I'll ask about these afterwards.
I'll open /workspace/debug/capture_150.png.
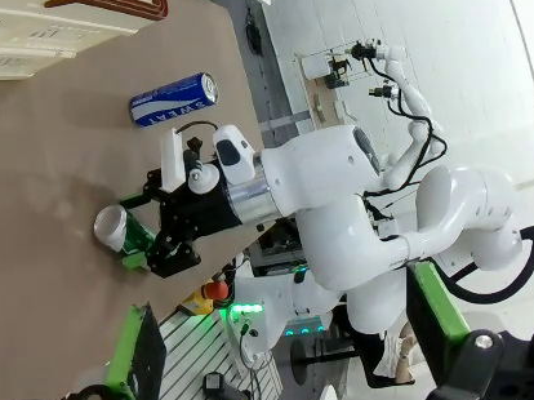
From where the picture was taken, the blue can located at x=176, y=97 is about 69.4 centimeters away.
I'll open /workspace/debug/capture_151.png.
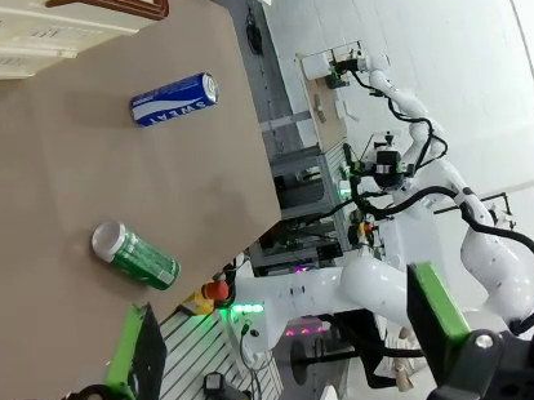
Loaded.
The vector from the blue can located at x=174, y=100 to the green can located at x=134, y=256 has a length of 24.6 centimeters.
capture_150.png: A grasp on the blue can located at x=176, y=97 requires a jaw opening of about 5.0 centimeters.
